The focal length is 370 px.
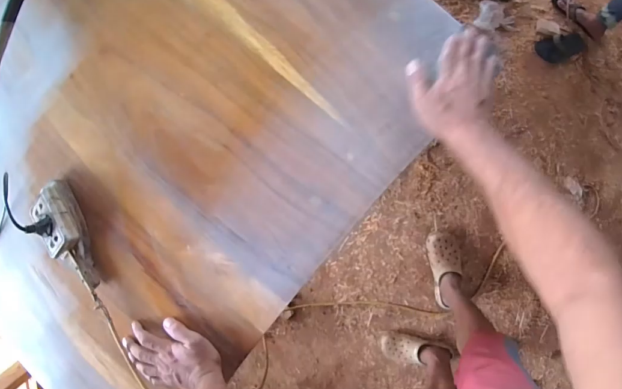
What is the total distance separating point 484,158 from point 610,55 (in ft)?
4.783

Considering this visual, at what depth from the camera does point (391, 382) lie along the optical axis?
1264 millimetres

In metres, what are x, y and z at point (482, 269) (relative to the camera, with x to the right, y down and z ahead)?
(0.617, 0.265, 1.219)

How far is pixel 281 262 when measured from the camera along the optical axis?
1.707ft

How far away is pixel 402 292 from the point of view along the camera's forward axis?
48.88 inches

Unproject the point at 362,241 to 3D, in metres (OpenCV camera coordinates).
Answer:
(0.178, 0.163, 1.263)

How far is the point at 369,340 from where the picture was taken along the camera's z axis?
1262 mm

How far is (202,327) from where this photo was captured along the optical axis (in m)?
0.540

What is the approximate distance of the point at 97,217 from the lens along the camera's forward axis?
0.553 meters

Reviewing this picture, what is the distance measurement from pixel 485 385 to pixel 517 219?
42.2cm

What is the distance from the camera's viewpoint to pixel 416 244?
122.8cm

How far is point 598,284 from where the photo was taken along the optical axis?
0.233 metres

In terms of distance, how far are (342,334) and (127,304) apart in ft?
3.005

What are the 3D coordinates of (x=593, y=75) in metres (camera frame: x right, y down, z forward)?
(1.111, -0.576, 1.166)

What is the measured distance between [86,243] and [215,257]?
234mm

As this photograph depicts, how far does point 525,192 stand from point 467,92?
17.6cm

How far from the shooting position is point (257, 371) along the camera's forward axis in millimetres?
1316

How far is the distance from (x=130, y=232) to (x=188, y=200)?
0.117 metres
